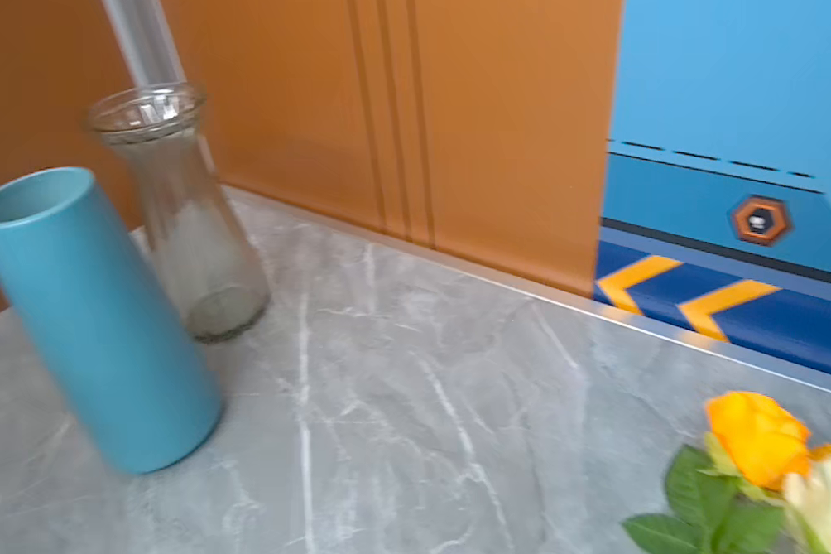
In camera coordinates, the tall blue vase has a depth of 0.350 m.
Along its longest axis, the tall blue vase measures 0.223 m.
